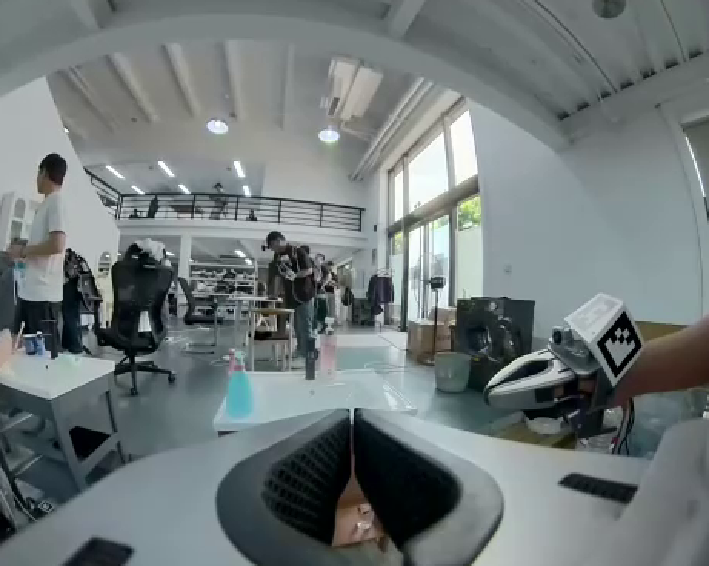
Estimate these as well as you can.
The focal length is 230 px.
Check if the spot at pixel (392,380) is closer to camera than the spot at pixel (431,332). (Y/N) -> Y
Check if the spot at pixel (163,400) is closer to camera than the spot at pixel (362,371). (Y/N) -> N
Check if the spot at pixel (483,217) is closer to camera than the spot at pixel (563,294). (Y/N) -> N
